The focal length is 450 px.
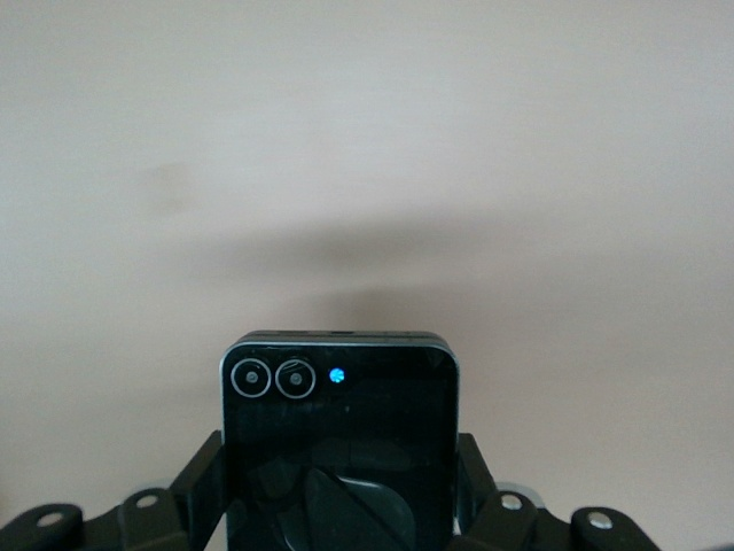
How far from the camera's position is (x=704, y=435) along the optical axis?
32.5cm

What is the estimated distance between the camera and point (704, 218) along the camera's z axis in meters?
0.290

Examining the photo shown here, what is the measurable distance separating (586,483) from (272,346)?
0.305m

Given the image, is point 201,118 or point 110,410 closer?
point 201,118

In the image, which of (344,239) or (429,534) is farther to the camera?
(344,239)

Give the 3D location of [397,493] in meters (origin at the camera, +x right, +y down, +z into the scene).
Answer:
(0.008, 0.064, 0.134)

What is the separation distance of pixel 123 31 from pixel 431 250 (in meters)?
0.220

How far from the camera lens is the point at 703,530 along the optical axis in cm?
34.3

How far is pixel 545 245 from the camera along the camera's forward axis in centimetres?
28.9

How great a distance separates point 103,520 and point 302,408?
0.056 meters

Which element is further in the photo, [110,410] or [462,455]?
[110,410]

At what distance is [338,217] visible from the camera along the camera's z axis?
0.279 m

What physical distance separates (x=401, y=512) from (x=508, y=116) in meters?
0.231

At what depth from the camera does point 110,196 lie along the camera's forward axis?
27.0 centimetres

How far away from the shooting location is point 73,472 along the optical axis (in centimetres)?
30.8

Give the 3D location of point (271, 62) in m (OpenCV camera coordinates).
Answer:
(-0.058, -0.127, 0.257)

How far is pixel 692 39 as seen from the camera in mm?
265

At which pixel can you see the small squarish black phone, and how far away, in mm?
(338, 441), 133 mm
